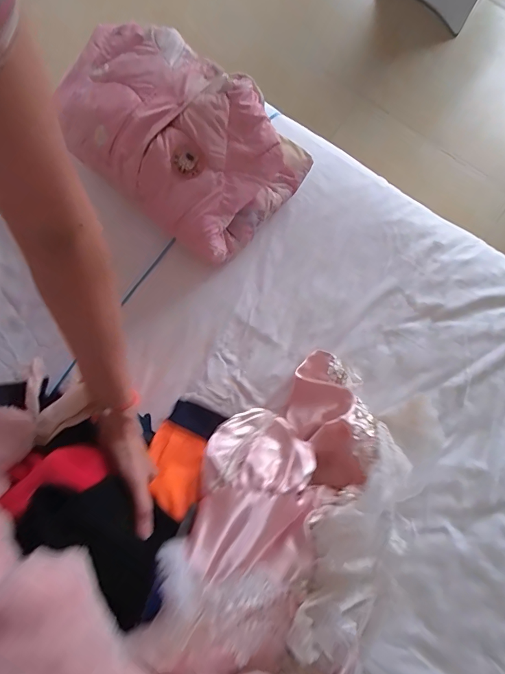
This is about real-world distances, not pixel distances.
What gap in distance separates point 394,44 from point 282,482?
151.6 cm

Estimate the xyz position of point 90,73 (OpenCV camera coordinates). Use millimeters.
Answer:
(-247, -403, 602)

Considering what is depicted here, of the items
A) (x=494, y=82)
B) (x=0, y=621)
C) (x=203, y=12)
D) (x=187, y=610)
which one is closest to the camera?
(x=0, y=621)

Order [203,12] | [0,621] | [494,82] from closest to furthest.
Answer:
1. [0,621]
2. [494,82]
3. [203,12]

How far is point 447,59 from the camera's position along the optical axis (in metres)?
1.306

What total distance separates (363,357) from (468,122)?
1129mm

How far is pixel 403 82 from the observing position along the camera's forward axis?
1.337 m

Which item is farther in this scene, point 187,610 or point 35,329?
point 35,329

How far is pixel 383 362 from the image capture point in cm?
66.3

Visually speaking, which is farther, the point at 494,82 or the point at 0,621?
the point at 494,82

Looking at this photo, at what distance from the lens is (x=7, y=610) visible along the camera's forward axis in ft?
1.032

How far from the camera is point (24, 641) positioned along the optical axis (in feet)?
1.004

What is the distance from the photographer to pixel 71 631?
320mm

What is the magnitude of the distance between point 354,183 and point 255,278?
0.257 meters

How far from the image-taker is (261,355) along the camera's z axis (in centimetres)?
65.8

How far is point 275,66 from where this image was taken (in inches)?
57.49

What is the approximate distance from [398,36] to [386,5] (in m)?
0.115

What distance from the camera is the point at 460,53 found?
1301 mm

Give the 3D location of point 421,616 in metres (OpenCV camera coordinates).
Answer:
(0.250, 0.413, 0.581)

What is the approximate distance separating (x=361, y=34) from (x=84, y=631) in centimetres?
171.4

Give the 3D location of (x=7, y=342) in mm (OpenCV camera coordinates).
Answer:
(-399, 9, 640)

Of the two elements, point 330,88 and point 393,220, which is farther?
point 330,88

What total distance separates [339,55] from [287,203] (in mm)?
1011
